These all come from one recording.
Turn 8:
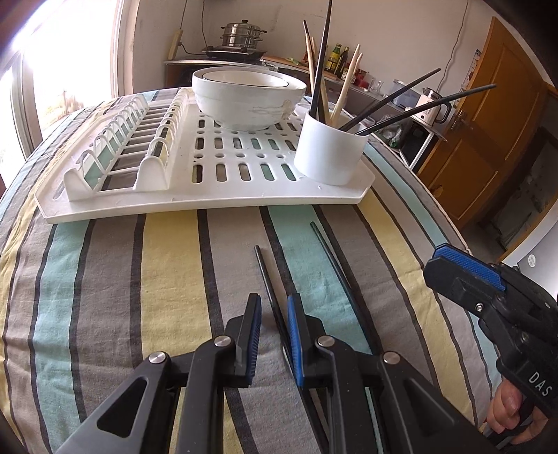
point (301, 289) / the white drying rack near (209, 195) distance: 104 mm.
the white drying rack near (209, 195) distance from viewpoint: 166 mm.
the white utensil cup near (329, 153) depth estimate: 182 mm.
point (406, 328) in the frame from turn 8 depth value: 144 mm.
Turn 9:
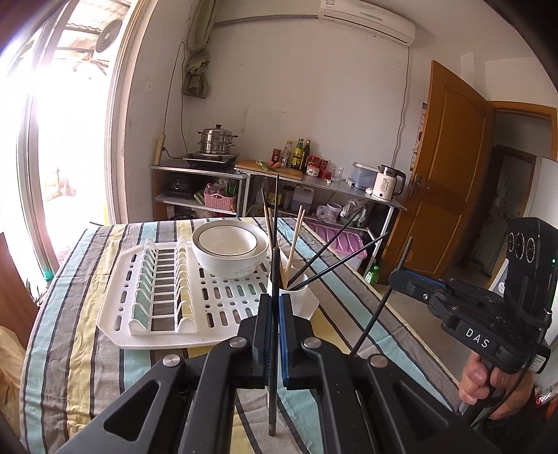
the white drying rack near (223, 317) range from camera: 336 mm.
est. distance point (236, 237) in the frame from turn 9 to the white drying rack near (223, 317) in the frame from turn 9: 180 mm.
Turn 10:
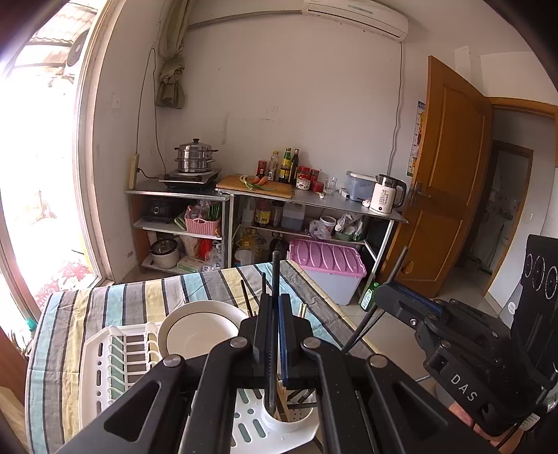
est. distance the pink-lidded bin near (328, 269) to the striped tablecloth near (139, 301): 1127 mm.
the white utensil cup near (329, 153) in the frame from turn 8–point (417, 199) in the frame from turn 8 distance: 197 mm.
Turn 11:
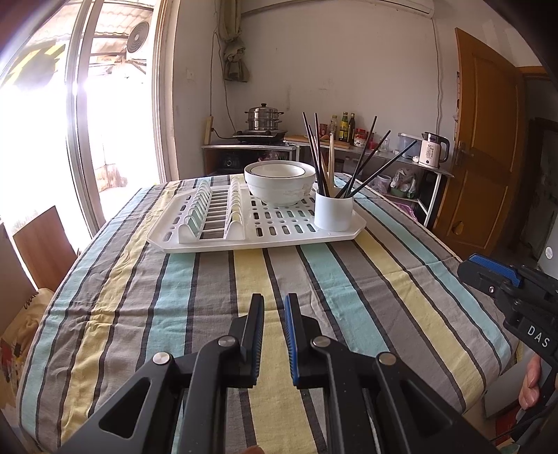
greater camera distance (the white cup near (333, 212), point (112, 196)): Point (112, 196).
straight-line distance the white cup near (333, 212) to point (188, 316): 267 mm.
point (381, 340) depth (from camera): 196 mm.
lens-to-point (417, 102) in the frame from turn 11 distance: 1171 mm.
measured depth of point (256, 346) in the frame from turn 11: 79 mm.
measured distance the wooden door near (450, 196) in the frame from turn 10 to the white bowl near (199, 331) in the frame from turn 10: 1739 mm.
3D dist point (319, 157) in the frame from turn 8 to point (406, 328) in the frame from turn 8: 173 mm.
